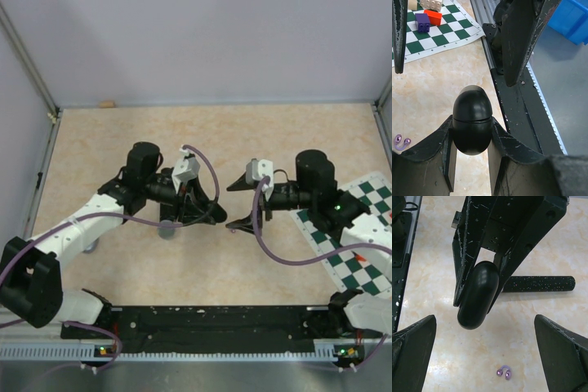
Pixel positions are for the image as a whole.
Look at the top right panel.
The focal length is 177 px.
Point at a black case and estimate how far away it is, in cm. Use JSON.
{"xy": [472, 102], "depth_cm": 9.8}
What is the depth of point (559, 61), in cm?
56.7
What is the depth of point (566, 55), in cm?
59.4
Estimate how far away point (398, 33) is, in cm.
10.0
